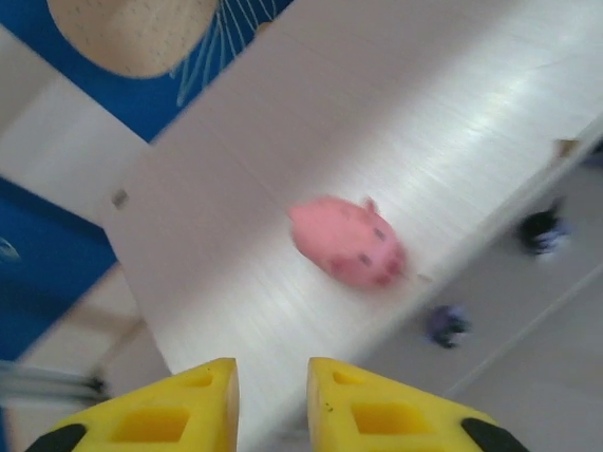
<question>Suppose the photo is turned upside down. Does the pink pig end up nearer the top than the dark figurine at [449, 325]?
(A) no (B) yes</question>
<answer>(A) no</answer>
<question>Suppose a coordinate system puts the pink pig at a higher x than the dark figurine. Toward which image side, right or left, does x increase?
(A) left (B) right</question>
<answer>(A) left</answer>
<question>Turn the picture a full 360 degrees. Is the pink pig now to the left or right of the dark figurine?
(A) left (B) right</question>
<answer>(A) left</answer>
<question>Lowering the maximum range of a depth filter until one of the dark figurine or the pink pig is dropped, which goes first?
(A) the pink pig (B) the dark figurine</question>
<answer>(B) the dark figurine</answer>
